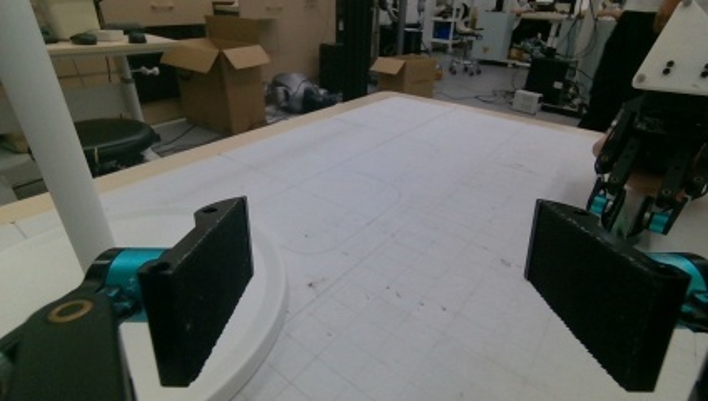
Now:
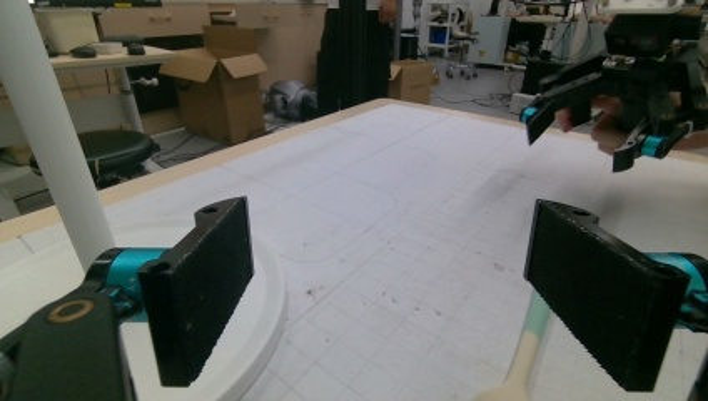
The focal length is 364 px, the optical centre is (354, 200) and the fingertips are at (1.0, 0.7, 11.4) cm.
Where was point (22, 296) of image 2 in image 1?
[16, 283]
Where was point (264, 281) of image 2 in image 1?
[264, 272]
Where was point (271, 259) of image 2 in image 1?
[272, 250]
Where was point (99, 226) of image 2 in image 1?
[96, 221]
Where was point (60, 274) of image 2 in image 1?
[56, 261]
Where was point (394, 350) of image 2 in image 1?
[398, 345]
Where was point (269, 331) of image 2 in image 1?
[269, 324]
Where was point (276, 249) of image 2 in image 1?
[277, 240]
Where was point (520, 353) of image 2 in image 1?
[527, 351]
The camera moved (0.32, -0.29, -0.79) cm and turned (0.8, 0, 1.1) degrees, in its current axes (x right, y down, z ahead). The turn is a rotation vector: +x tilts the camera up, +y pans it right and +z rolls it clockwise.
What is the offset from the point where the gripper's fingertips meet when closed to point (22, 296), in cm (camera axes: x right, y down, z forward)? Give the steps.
In image 1: (16, 283)
Lens distortion: small
With the camera's turn undone = (16, 283) rotated by (-0.8, 0, -1.1) degrees = (17, 295)
Disparity in x = 17 − 22 = -5 px, too small to triangulate
Depth by eye ≈ 23.3 cm
Right of the camera ≈ -21.5 cm
Down from the camera ≈ 6.2 cm
Offset = (right, down, depth) − fingertips = (-21.5, 6.2, 23.3) − (1.0, 0.7, 11.4) = (-22.5, 5.5, 11.9) cm
Between the fingers? no
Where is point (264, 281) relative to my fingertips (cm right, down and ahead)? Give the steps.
In image 1: (264, 272)
Lens distortion: small
With the camera's turn undone = (264, 272) rotated by (-0.8, 0, -1.1) degrees = (265, 279)
Disparity in y = 279 − 281 = -2 px, too small to triangulate
Depth by eye ≈ 25.0 cm
Right of the camera = (x − centre x) × depth / focal length = (264 − 354) × 25.0 / 364 = -6.2 cm
Down from the camera = (y − centre y) × depth / focal length = (281 − 200) × 25.0 / 364 = 5.6 cm
Offset = (right, down, depth) − fingertips = (-6.2, 5.6, 25.0) − (1.0, 0.7, 11.4) = (-7.2, 4.9, 13.6) cm
Between the fingers? no
